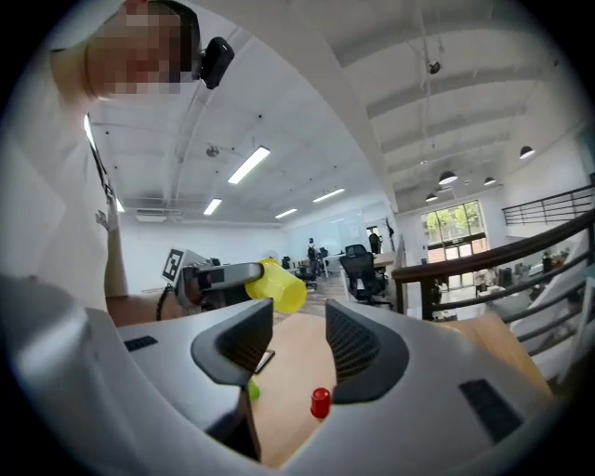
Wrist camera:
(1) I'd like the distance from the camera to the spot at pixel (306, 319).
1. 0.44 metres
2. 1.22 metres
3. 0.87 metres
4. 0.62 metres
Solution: 3
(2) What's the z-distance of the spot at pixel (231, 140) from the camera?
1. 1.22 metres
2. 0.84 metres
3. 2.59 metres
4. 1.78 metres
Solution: 3
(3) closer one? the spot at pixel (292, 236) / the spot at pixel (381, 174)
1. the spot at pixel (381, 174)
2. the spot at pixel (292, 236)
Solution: 1
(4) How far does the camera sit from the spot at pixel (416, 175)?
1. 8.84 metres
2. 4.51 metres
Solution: 2
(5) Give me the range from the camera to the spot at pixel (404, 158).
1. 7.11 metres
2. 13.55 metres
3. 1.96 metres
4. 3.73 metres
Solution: 4
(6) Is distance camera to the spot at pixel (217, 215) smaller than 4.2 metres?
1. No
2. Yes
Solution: 1
